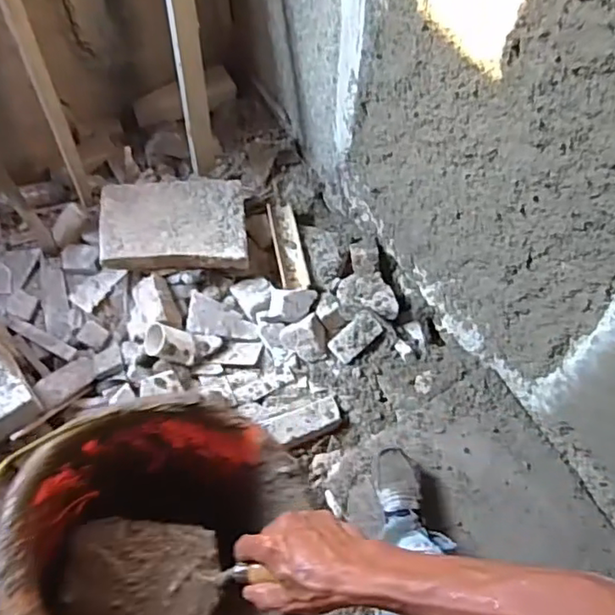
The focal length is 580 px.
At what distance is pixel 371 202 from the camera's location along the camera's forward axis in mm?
1598

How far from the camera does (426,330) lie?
5.217 ft

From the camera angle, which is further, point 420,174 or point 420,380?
point 420,380

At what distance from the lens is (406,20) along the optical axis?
3.505 feet

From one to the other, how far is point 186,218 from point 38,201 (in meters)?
0.508

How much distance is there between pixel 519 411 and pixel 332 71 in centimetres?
94.6

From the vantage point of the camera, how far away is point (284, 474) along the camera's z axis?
627 mm

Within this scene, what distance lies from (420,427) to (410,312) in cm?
34.7

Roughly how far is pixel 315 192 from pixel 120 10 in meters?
0.734

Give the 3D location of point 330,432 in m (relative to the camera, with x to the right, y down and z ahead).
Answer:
(0.060, 0.320, 1.487)

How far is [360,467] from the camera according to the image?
4.517 ft

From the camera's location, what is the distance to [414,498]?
127.4 cm

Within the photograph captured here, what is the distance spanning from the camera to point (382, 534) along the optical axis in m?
1.176

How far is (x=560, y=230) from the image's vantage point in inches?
38.80

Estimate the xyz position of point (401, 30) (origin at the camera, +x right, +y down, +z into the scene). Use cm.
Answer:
(17.8, -52.6, 109.9)

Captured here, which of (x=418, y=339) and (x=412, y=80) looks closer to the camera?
(x=412, y=80)

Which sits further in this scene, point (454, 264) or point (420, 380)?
point (420, 380)

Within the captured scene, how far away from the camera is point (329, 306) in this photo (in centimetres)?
159.1

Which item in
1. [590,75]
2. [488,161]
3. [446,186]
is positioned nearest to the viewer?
[590,75]

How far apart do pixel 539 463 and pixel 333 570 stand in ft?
3.324

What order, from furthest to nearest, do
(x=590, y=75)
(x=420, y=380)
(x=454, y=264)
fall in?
(x=420, y=380), (x=454, y=264), (x=590, y=75)

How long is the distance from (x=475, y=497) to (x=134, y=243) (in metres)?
1.083

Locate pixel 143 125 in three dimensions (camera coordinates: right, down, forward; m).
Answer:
(-0.523, -0.580, 1.850)
